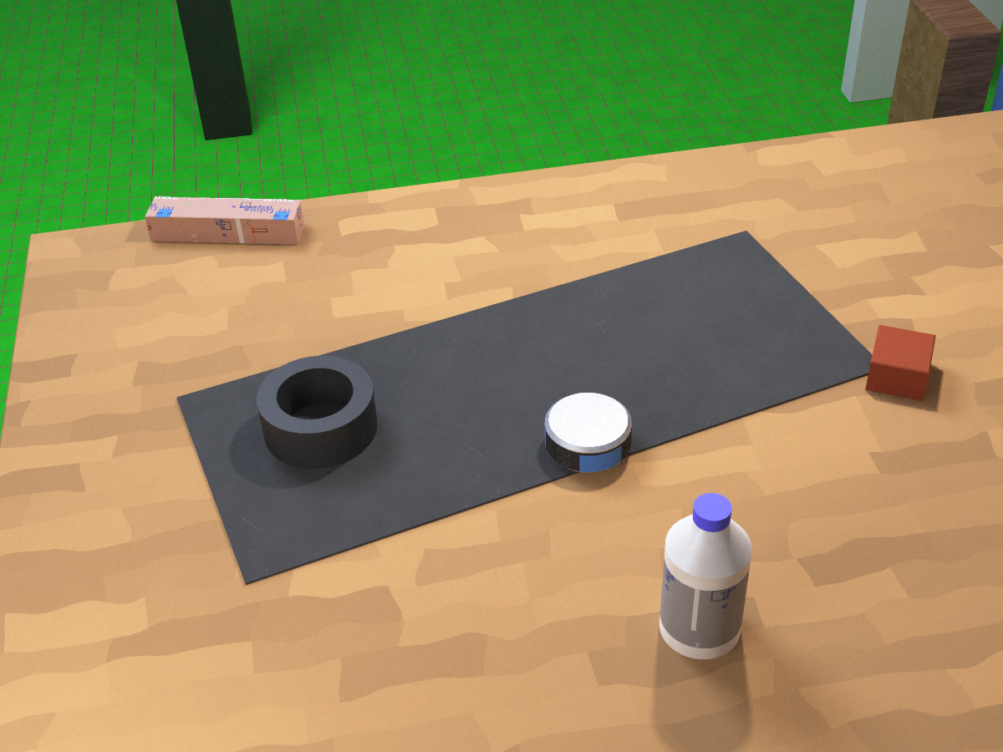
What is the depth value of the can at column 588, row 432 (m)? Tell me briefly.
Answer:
Estimated at 1.27 m.
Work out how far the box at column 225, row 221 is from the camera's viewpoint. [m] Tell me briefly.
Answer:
It's about 1.57 m away.
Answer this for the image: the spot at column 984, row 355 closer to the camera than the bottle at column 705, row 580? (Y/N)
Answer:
N
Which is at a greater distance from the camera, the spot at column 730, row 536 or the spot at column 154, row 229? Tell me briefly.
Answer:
My answer is the spot at column 154, row 229.
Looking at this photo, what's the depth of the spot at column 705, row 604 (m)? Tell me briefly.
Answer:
The camera is 1.07 m from the spot at column 705, row 604.
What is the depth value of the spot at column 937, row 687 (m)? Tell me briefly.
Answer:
It's about 1.08 m away.
